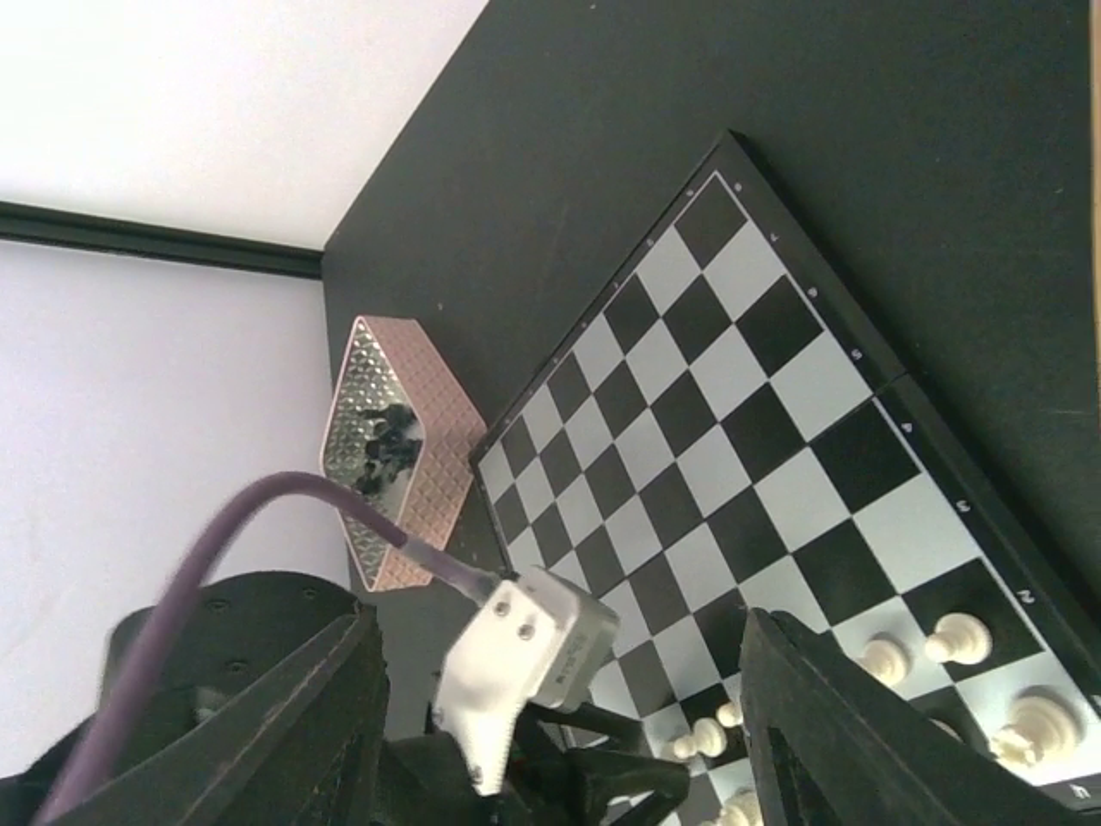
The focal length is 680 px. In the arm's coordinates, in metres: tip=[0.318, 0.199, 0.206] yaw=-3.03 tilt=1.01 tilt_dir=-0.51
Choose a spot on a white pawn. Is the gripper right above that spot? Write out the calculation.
White pawn: at (960, 641)
Going straight down, the gripper lands at: (1040, 542)
Offset right in the picture ~ -0.019 m
Offset up in the picture ~ -0.031 m
Picture right, in the arm's axes = (cos(yaw), sin(yaw)) = (cos(-3.03), sin(-3.03)) = (-0.994, -0.111)
Picture up, in the arm's axes = (-sin(yaw), cos(yaw)) = (0.111, -0.994)
Move = offset right * picture right + offset up * picture up = -0.019 * (-0.994, -0.111) + (-0.031) * (0.111, -0.994) = (0.015, 0.033) m
New position = tip + move = (0.318, 0.199) + (0.015, 0.033) = (0.333, 0.232) m
Length of the move = sqrt(0.015**2 + 0.033**2) = 0.036 m
Lined up (within 0.02 m)? 0.036 >= 0.02, so no
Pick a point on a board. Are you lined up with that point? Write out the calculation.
Board: at (725, 446)
Going straight down, the gripper lands at: (1040, 542)
Offset right in the picture ~ -0.116 m
Offset up in the picture ~ 0.032 m
Picture right, in the arm's axes = (cos(yaw), sin(yaw)) = (cos(-3.03), sin(-3.03)) = (-0.994, -0.111)
Picture up, in the arm's axes = (-sin(yaw), cos(yaw)) = (0.111, -0.994)
Move = offset right * picture right + offset up * picture up = -0.116 * (-0.994, -0.111) + 0.032 * (0.111, -0.994) = (0.119, -0.019) m
New position = tip + move = (0.318, 0.199) + (0.119, -0.019) = (0.437, 0.180) m
Length of the move = sqrt(0.119**2 + (-0.019)**2) = 0.121 m
Lined up (within 0.02 m)? 0.121 >= 0.02, so no
